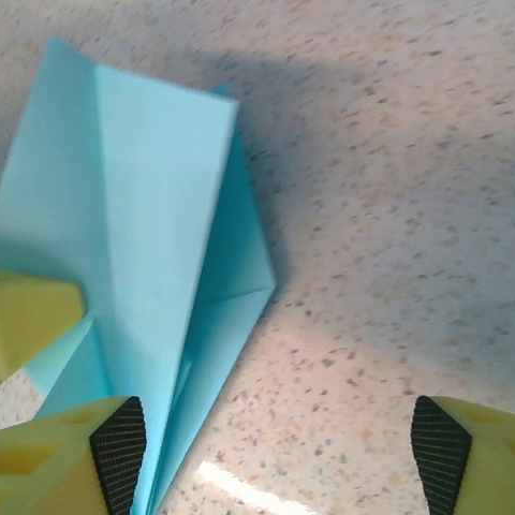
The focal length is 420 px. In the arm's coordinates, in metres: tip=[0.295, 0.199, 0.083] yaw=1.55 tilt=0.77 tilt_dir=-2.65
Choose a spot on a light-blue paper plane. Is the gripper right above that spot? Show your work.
Light-blue paper plane: at (126, 199)
Where the gripper would land: (363, 387)
Offset right in the picture ≈ -0.073 m
Offset up in the picture ≈ 0.070 m
Picture right, in the arm's axes = (cos(yaw), sin(yaw)) = (cos(1.55), sin(1.55)) = (0.021, 1.000)
Picture up, in the arm's axes = (-sin(yaw), cos(yaw)) = (-1.000, 0.021)
Move = offset right · picture right + offset up · picture up = -0.073 · (0.021, 1.000) + 0.070 · (-1.000, 0.021) = (-0.072, -0.072) m
Target = tip + move = (0.295, 0.199) + (-0.072, -0.072) = (0.223, 0.127) m
Distance to move = √((-0.072)² + (-0.072)²) = 0.102 m
Lined up (within 0.02 m)? 0.102 ≥ 0.02, so no
